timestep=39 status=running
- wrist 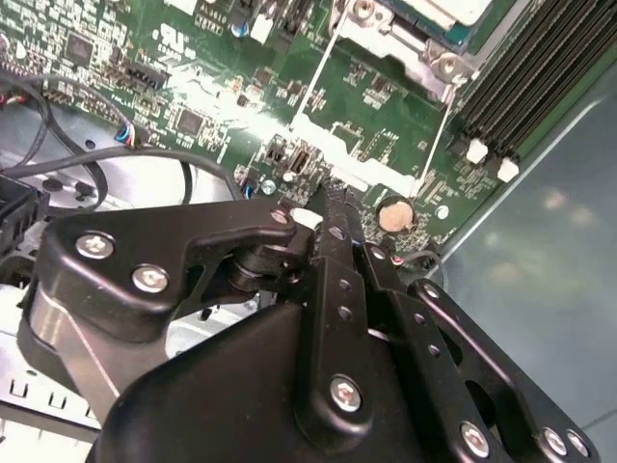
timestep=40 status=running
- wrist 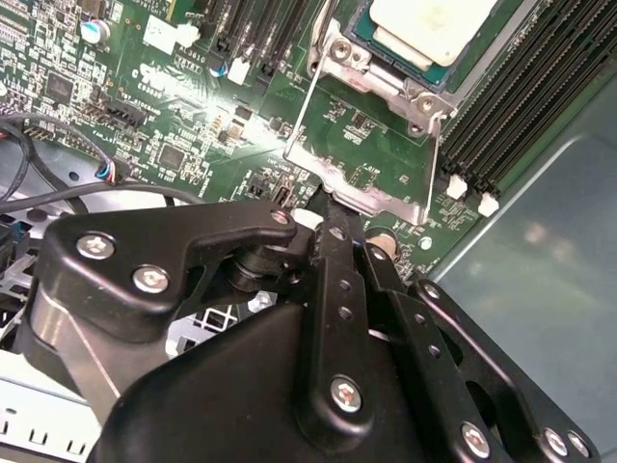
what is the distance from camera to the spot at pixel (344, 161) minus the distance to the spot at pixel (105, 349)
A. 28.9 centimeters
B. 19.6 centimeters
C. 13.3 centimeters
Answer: C
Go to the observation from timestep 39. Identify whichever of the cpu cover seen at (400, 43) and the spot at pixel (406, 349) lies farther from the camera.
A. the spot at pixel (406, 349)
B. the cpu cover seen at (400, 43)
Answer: B
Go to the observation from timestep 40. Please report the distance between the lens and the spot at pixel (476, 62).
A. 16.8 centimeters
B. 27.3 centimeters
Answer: A
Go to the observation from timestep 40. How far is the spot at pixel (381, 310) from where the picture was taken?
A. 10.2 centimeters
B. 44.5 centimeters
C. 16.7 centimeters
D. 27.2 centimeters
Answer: A
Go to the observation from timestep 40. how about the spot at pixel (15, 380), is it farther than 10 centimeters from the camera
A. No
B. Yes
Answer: B
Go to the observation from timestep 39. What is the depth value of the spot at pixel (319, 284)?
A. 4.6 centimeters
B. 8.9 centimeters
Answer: B
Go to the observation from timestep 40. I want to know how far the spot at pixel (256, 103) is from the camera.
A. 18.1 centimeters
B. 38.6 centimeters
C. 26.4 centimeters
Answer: A
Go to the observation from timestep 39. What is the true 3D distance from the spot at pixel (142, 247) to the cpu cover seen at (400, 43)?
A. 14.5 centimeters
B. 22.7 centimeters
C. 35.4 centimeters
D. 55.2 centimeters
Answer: A
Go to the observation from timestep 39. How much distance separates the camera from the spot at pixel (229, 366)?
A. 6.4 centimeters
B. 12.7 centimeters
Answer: A
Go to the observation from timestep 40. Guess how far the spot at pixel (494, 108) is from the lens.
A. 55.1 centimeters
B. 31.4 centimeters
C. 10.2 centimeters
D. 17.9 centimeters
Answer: D
